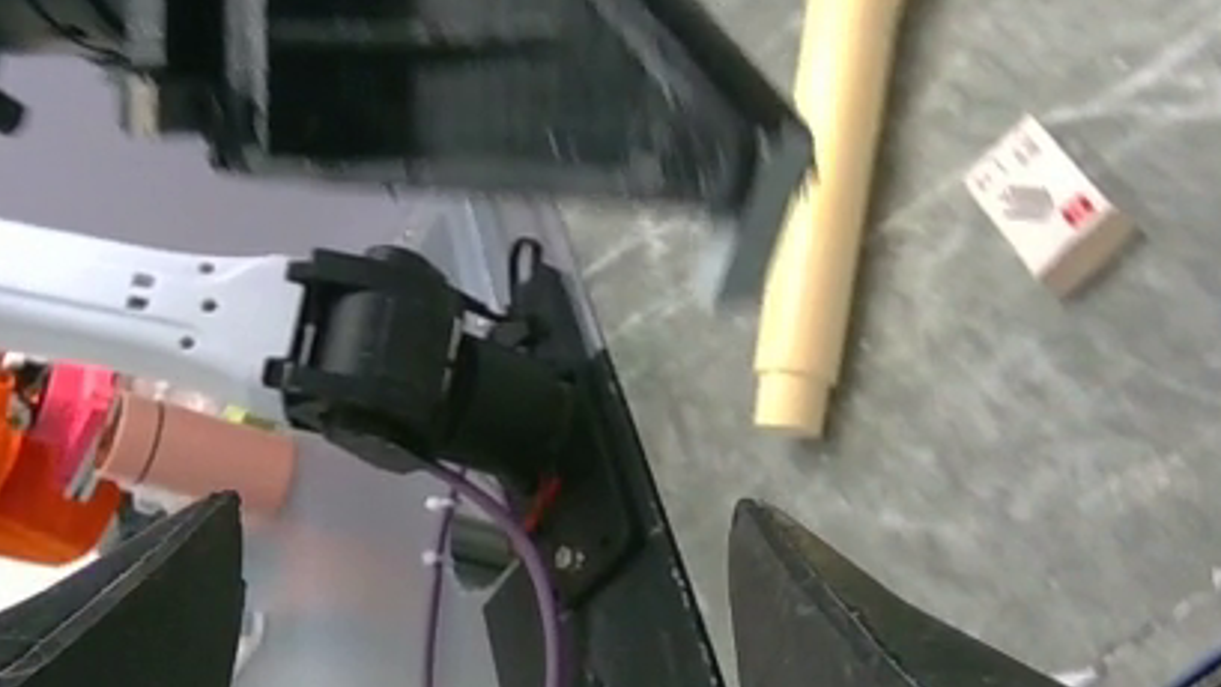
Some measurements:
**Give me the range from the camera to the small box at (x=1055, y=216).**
It's roughly 36.1 centimetres from the lens.

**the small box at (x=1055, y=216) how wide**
roughly 3.0 centimetres

